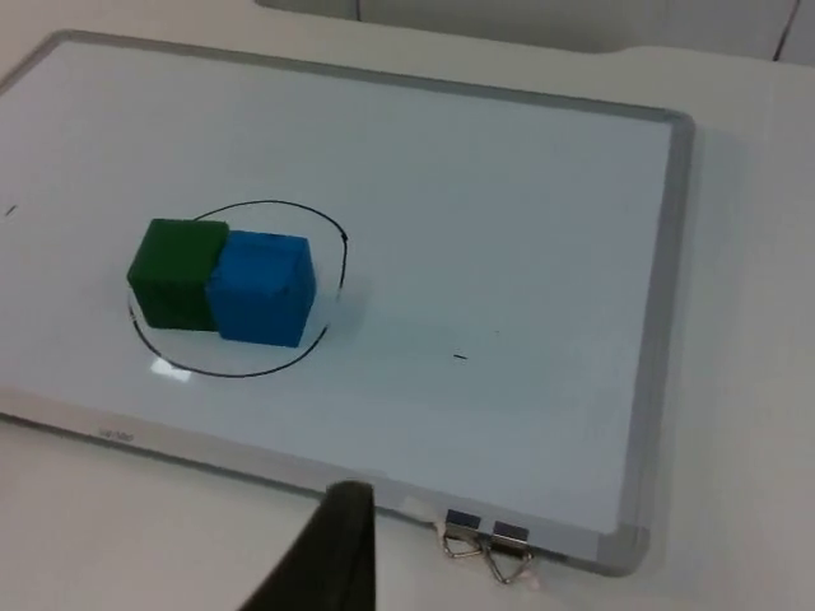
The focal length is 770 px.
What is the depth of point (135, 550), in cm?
40.7
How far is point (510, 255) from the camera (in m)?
0.532
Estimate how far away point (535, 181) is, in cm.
58.1
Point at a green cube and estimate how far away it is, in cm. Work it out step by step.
Pixel: (175, 271)
Edge pixels: (168, 328), (183, 221)
Apparent span = sqrt((183 - 168)^2 + (328 - 221)^2) = 108 px
Actual span: about 6.8 cm
Depth = focal length * actual span / apparent span = 770 * 6.8 / 108 = 48.5 cm
